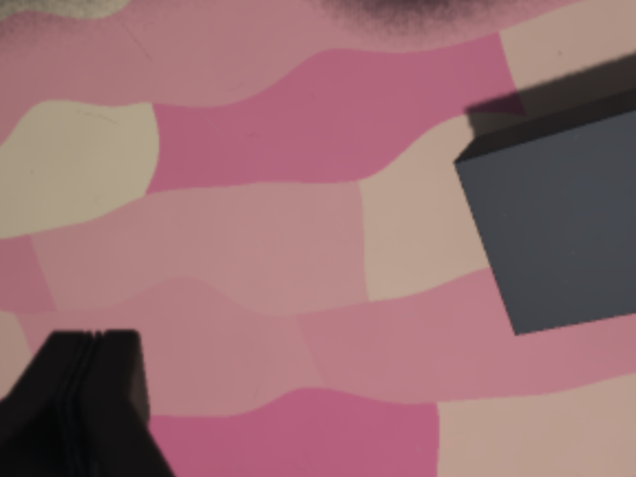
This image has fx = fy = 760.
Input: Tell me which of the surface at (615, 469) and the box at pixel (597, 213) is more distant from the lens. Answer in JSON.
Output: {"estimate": "surface at (615, 469)"}
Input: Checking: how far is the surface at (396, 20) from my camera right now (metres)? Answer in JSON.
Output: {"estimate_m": 0.331}
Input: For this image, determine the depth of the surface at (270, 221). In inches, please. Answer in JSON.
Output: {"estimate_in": 15.3}
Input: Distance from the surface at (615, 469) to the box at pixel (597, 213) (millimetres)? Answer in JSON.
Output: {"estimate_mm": 145}
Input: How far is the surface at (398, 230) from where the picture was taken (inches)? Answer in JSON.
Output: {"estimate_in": 14.3}
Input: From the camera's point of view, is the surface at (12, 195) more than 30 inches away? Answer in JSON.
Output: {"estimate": false}
